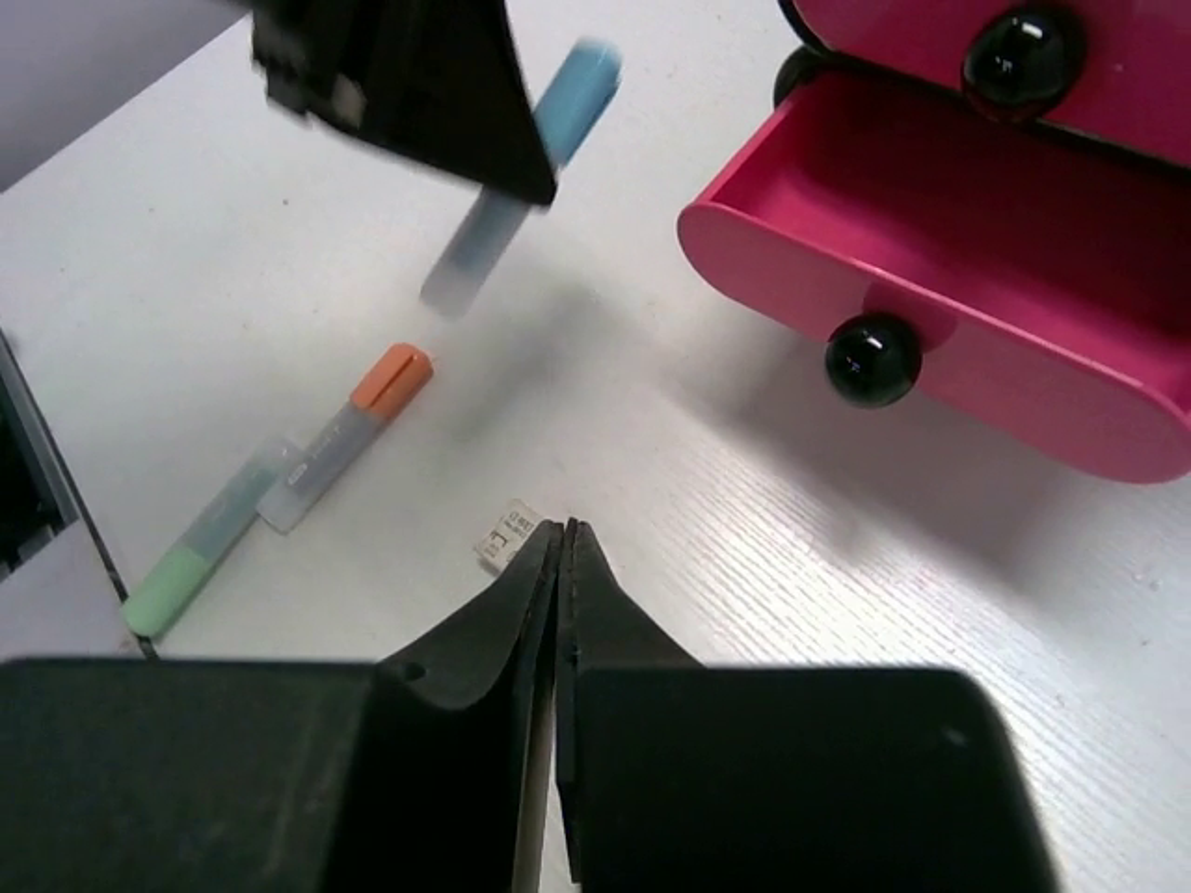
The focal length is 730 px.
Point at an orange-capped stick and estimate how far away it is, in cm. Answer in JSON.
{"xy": [402, 371], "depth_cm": 38.8}
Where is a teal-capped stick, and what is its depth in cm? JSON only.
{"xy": [155, 605], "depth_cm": 35.6}
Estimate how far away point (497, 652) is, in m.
0.082
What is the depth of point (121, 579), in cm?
38.7
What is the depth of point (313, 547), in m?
0.366
